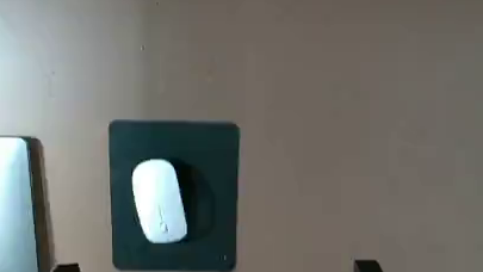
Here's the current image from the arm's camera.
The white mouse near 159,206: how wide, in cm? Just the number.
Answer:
5.5
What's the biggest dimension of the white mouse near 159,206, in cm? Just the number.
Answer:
10.8
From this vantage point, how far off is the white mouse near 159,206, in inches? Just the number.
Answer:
22.4
